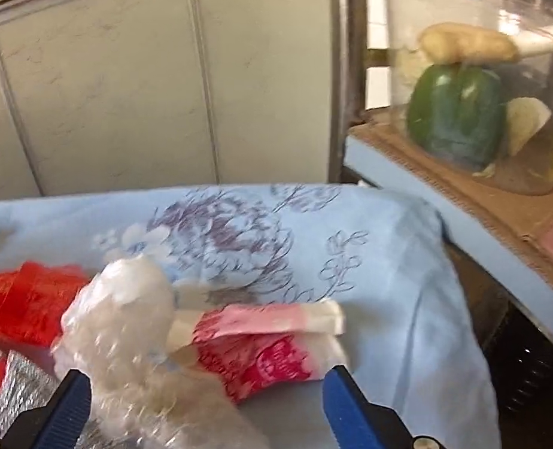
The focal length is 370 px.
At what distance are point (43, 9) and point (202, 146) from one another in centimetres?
46.4

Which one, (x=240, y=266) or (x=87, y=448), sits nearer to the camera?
(x=87, y=448)

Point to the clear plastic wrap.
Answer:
[145, 358]

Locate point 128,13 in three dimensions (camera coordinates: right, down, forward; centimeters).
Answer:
(-25.6, -41.6, 58.1)

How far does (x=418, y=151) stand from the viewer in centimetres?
30.1

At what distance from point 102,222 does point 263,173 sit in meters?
0.687

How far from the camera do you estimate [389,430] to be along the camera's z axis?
0.249ft

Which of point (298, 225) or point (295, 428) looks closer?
point (295, 428)

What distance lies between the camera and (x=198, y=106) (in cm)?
76.2

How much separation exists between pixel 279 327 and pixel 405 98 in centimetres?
25.8

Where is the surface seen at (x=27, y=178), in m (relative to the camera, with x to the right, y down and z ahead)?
(-0.500, -0.113, 0.625)

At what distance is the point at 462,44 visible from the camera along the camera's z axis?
0.231 meters

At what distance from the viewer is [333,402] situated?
0.100m

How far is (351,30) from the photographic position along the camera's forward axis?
1.036 feet

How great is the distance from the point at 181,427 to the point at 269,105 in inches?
32.13

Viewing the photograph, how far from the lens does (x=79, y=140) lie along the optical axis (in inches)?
25.80

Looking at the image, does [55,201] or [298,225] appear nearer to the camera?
[298,225]

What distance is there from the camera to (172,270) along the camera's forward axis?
244 millimetres
